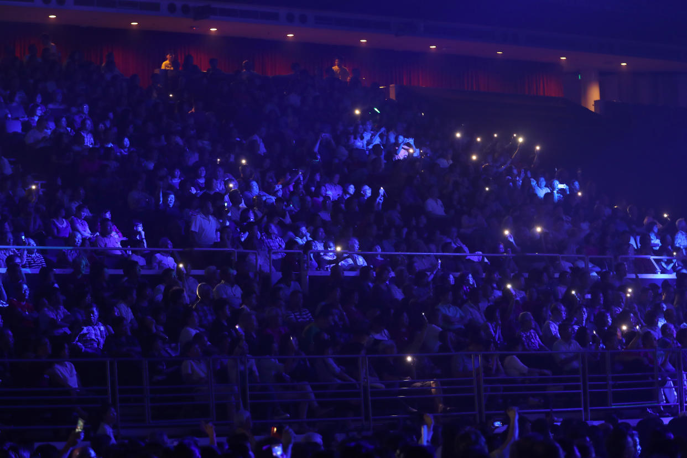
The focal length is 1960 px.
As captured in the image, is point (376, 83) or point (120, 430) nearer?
point (120, 430)

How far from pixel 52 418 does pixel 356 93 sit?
2129 centimetres

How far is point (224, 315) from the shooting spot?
18281 mm

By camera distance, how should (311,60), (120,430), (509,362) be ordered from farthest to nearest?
(311,60), (509,362), (120,430)

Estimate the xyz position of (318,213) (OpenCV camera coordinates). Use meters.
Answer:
(-0.32, -0.20, 25.80)

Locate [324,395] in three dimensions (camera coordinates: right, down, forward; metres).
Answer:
(-0.17, 1.49, 17.58)

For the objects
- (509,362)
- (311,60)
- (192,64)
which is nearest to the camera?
(509,362)

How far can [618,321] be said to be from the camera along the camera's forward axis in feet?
73.0

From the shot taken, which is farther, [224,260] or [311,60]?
[311,60]

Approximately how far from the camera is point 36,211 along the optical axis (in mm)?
22562

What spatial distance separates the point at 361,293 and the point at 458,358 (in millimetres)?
2921

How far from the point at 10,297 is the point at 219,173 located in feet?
25.9

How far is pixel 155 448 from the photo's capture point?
10.9 m

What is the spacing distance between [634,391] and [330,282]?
3.48 meters

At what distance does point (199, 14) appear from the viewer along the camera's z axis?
38.1m

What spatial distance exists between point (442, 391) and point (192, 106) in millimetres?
14734

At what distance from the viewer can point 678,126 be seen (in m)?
43.6

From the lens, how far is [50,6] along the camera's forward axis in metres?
36.2

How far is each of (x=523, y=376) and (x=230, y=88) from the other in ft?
51.3

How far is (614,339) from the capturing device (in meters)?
20.6

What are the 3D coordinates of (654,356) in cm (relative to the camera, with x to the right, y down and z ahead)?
(324, 133, 2045)

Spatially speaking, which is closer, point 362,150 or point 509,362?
point 509,362

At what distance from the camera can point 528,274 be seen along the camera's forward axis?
24953 mm
